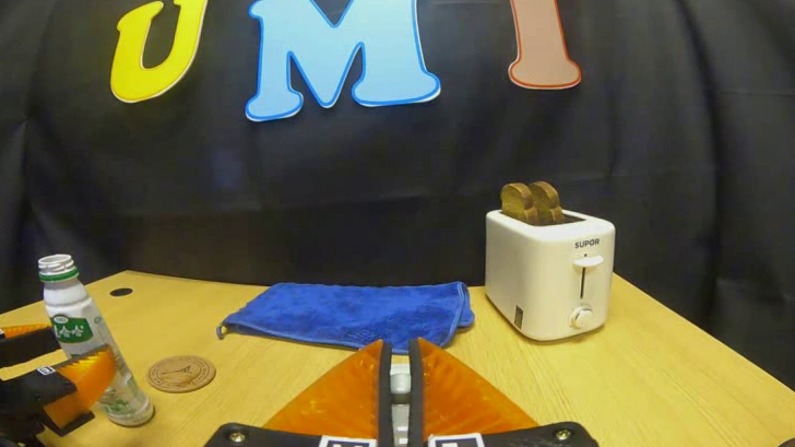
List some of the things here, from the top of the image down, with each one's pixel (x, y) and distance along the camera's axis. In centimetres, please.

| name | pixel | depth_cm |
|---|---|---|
| white toaster | [552, 282] | 36.3 |
| blue towel | [354, 317] | 45.2 |
| round wooden coaster | [177, 373] | 30.4 |

